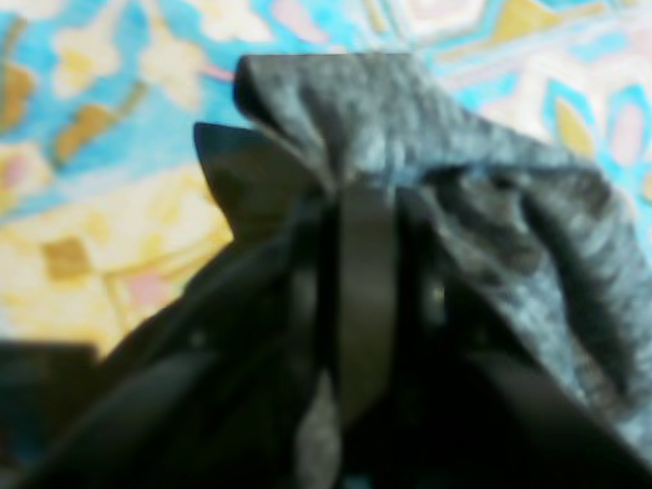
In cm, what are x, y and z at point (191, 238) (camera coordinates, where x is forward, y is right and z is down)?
(13.5, -2.6, -0.1)

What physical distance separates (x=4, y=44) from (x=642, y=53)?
0.152 m

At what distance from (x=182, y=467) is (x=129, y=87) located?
0.092 meters

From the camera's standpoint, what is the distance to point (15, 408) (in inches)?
4.70

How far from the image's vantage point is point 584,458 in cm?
6.4

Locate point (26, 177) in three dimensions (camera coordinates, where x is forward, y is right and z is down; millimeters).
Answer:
(130, -56, -12)

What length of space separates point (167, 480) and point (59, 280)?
7.0 centimetres

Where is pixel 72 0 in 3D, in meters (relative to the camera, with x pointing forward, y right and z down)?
(0.142, -0.051, -0.049)

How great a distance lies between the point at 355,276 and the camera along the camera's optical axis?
3.72 inches

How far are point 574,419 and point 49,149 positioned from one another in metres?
0.107

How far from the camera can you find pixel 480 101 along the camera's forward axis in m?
0.160

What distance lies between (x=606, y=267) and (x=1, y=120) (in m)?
0.123

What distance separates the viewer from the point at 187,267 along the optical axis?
13.3cm

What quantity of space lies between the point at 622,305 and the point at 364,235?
72mm

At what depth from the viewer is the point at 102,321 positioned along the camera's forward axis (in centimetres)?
12.7

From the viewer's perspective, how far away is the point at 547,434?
6.7cm

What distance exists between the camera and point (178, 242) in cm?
13.4

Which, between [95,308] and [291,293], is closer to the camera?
[291,293]

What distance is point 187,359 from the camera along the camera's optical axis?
0.079 metres
